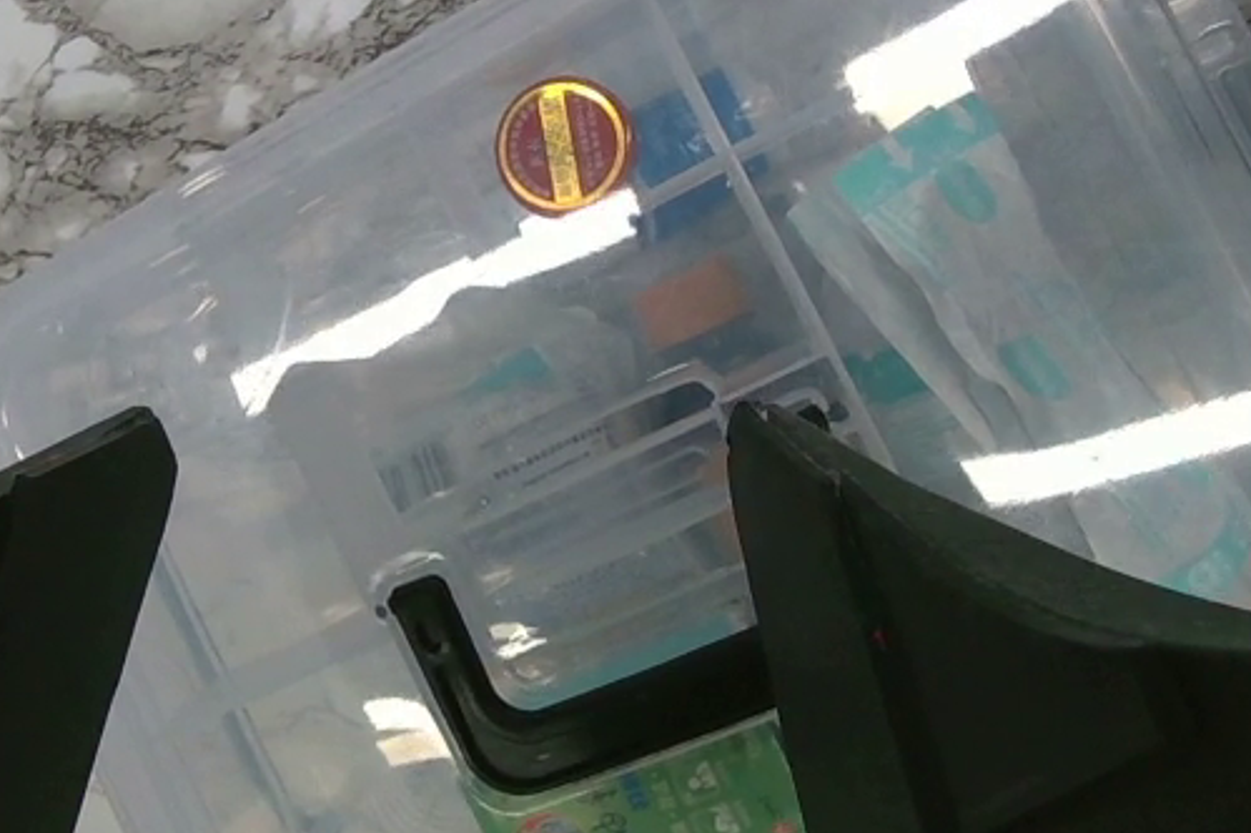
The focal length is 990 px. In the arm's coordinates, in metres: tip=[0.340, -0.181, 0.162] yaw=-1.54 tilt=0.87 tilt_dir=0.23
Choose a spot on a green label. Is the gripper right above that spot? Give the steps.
Green label: at (705, 811)
Spot straight below the gripper: (473, 412)
Offset right in the image: about 0.038 m
Offset up in the image: about -0.067 m
Image right, in the arm's axes = (cos(yaw), sin(yaw)) = (cos(-1.54), sin(-1.54)) = (0.031, -1.000)
Image up, in the arm's axes = (-sin(yaw), cos(yaw)) = (1.000, 0.031)
Move = offset right * image right + offset up * image up = 0.038 * (0.031, -1.000) + (-0.067) * (1.000, 0.031) = (-0.066, -0.040) m
New position = tip + move = (0.340, -0.181) + (-0.066, -0.040) = (0.274, -0.221) m
Distance to move = sqrt((-0.066)^2 + (-0.040)^2) = 0.077 m
Lined up (within 0.02 m)? 0.077 >= 0.02, so no
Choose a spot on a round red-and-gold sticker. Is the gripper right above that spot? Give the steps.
Round red-and-gold sticker: at (567, 129)
Spot straight below the gripper: (473, 412)
Offset right in the image: about 0.015 m
Offset up in the image: about 0.047 m
Image right, in the arm's axes = (cos(yaw), sin(yaw)) = (cos(-1.54), sin(-1.54)) = (0.031, -1.000)
Image up, in the arm's axes = (-sin(yaw), cos(yaw)) = (1.000, 0.031)
Move = offset right * image right + offset up * image up = 0.015 * (0.031, -1.000) + 0.047 * (1.000, 0.031) = (0.047, -0.014) m
New position = tip + move = (0.340, -0.181) + (0.047, -0.014) = (0.387, -0.195) m
Distance to move = sqrt(0.047^2 + (-0.014)^2) = 0.049 m
Lined up (within 0.02 m)? 0.049 >= 0.02, so no
